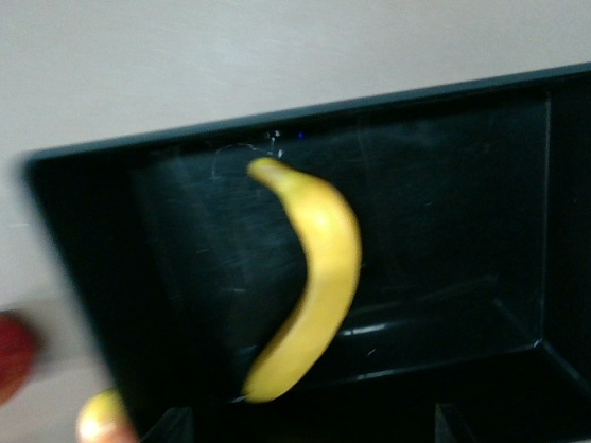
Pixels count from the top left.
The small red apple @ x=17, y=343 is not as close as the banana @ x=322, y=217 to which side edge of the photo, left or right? right
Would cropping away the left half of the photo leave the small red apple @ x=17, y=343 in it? no
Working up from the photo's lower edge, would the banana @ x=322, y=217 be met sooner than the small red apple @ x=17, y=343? no
